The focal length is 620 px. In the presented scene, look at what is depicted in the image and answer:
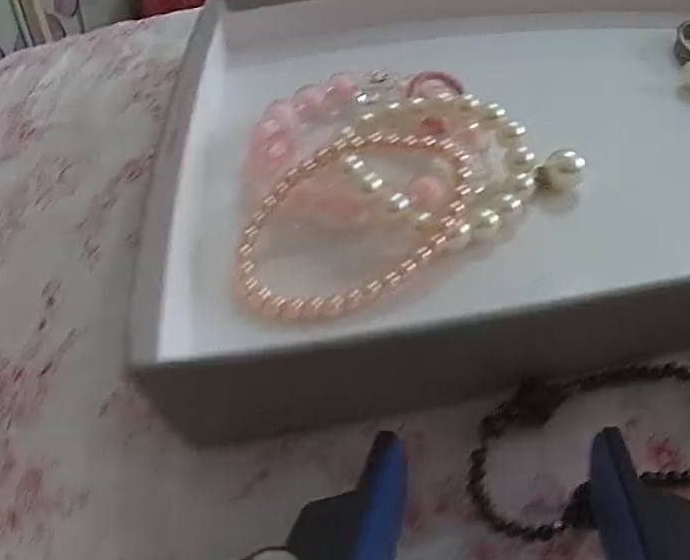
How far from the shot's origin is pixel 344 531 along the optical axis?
86mm

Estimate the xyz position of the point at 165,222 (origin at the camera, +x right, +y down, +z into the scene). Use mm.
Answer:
(-49, -15, 161)

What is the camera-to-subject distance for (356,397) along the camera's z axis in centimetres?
13.4

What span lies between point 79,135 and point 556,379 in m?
0.23

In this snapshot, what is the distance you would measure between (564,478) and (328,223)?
9.9cm

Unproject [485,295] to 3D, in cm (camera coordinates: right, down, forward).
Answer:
(3.8, 0.4, 16.3)

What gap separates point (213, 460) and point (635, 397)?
0.10 metres

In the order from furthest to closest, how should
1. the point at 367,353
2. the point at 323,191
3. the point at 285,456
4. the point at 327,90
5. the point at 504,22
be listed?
the point at 504,22 → the point at 327,90 → the point at 323,191 → the point at 285,456 → the point at 367,353

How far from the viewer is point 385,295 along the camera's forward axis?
0.17 m

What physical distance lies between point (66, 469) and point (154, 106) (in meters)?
0.17

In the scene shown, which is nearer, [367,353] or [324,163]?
[367,353]

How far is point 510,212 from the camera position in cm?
17.4

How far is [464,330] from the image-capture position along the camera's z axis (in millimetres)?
119

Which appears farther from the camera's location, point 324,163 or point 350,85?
point 350,85

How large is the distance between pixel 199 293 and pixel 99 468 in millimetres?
57

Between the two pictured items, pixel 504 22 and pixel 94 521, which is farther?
pixel 504 22

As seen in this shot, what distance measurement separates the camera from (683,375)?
0.13m

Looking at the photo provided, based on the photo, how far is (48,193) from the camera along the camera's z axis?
22.9 cm

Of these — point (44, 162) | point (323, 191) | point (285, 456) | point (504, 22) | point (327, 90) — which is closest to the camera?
point (285, 456)

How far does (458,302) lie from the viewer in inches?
6.40

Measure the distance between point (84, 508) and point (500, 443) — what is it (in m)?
0.10

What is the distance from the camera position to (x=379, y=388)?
0.434 feet

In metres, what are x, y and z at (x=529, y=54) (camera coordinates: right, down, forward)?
(0.076, -0.099, 0.246)
